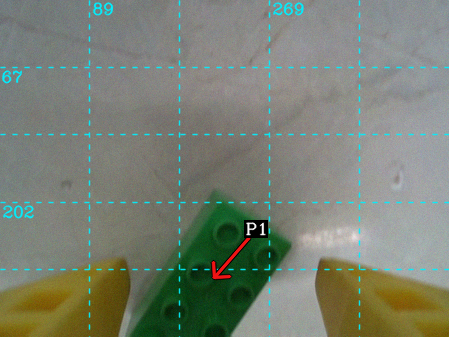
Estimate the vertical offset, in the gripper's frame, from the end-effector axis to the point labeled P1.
down 0.001 m
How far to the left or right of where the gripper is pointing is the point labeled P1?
left 0.003 m
